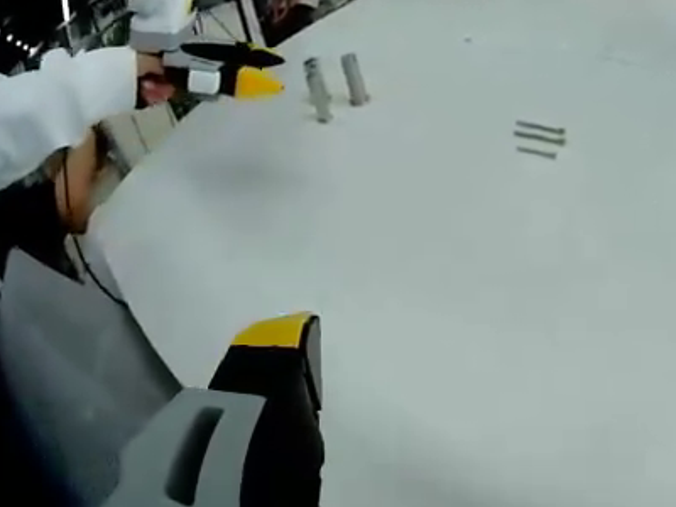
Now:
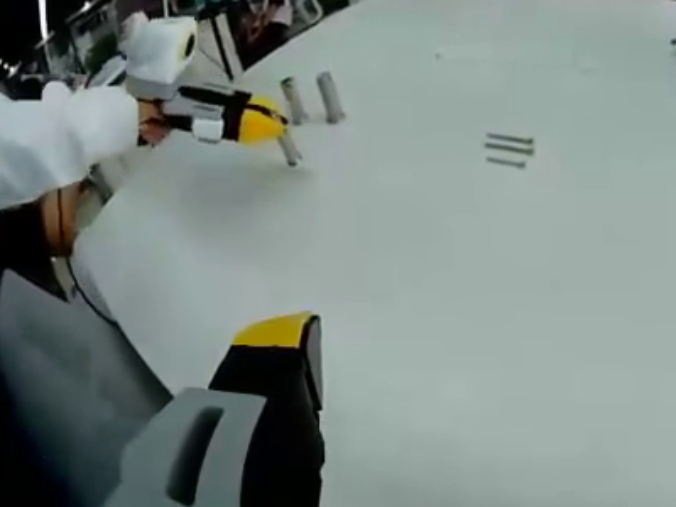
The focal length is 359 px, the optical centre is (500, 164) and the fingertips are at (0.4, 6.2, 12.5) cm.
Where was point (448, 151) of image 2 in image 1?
[474, 138]
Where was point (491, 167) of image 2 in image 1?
[519, 157]
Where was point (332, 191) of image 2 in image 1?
[352, 175]
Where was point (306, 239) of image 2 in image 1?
[324, 223]
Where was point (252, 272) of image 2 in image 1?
[266, 256]
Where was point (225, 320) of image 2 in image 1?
[239, 307]
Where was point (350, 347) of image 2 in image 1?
[360, 337]
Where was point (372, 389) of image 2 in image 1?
[380, 381]
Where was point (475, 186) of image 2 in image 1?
[500, 176]
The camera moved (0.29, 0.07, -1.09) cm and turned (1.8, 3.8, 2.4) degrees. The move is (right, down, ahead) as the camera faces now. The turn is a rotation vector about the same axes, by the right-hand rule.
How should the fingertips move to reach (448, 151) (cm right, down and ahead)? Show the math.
Same point in image 1: (474, 138)
Lens distortion: small
With the camera's turn undone = (474, 138) rotated by (-1.8, -3.8, -2.4) degrees = (449, 151)
Disparity in x = 449 - 448 = 1 px, too small to triangulate
Estimated depth ≈ 37.0 cm
Right of the camera = (x - centre x) · depth / focal length = (448 - 500) · 37.0 / 359 = -5.4 cm
Down from the camera = (y - centre y) · depth / focal length = (151 - 164) · 37.0 / 359 = -1.3 cm
From the fingertips = (right, down, depth) - fingertips = (-5.4, -1.3, 37.0) - (0.4, 6.2, 12.5) = (-5.8, -7.5, 24.5) cm
If I closed now, would that point be between the fingertips? no
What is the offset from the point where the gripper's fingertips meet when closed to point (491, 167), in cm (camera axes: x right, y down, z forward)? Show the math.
Same point in image 1: (519, 157)
Lens distortion: small
With the camera's turn undone = (519, 157) rotated by (-1.8, -3.8, -2.4) degrees = (495, 168)
Disparity in x = 495 - 491 = 4 px, too small to triangulate
Estimated depth ≈ 34.6 cm
Right of the camera = (x - centre x) · depth / focal length = (491 - 500) · 34.6 / 359 = -0.9 cm
Down from the camera = (y - centre y) · depth / focal length = (167 - 164) · 34.6 / 359 = 0.3 cm
From the fingertips = (right, down, depth) - fingertips = (-0.9, 0.3, 34.6) - (0.4, 6.2, 12.5) = (-1.3, -5.9, 22.1) cm
If I closed now, would that point be between the fingertips? no
